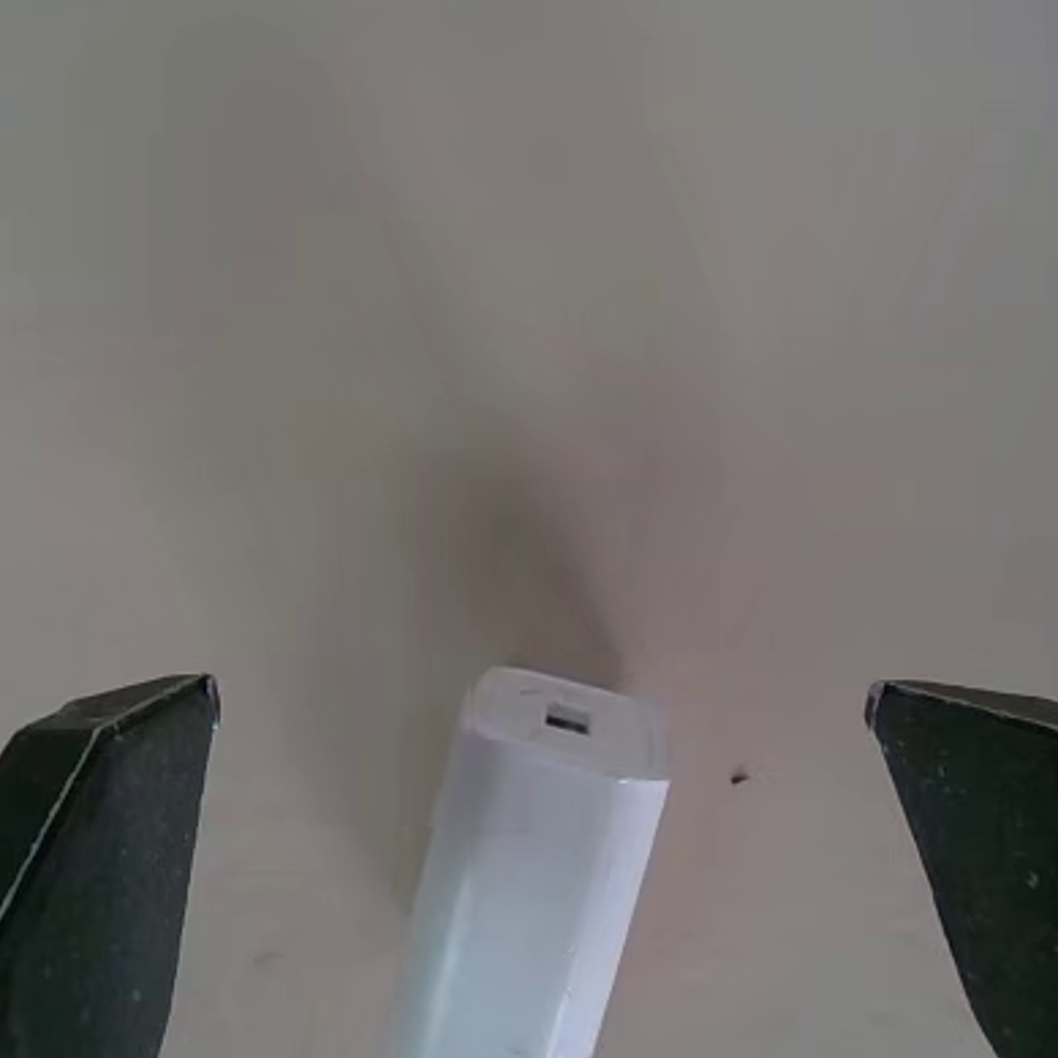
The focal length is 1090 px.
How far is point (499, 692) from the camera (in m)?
0.140
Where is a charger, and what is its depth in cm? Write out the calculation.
Pixel: (526, 950)
Endpoints: (416, 895), (621, 950)
Size in pixels = sqrt((621 - 416)^2 + (950 - 895)^2) = 212 px
True size ≈ 2.6 cm
Depth = focal length * true size / size in pixels = 1090 * 2.6 / 212 = 13.4 cm
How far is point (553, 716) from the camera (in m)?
0.134
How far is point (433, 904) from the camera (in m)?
0.133
